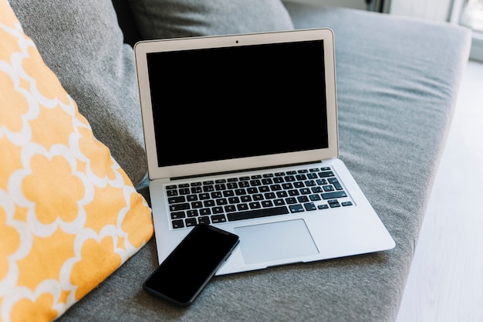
How far does the laptop located at <251, 147> lie from the point of view of this shot? 1.2m.
How far does the keyboard key located at <258, 213> lie from the point of view of this shot? 1.2m.
How far does the laptop display bezel lie from the point of view of this shot? 1.2m.
How far does pixel <282, 44> lie from the point of view of this shot? 1.2m.
How far does the laptop keyboard lie from the point of view of this shot? 1.2m.
